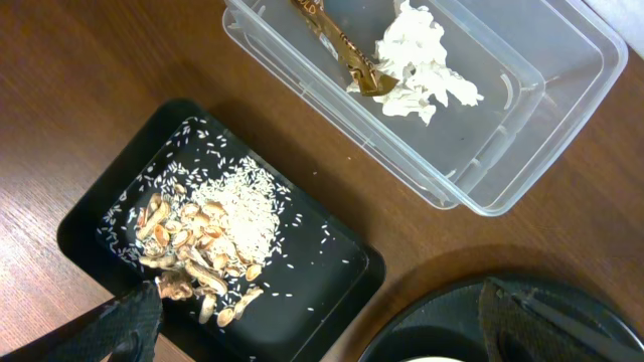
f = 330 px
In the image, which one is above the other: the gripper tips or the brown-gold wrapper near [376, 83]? the brown-gold wrapper near [376, 83]
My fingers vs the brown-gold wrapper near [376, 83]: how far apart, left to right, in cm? right 5.1 centimetres
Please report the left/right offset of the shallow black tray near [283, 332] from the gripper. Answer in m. left 0.042 metres
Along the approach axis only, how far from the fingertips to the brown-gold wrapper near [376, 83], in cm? 25.1 centimetres
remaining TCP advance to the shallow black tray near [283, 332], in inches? 6.6 inches
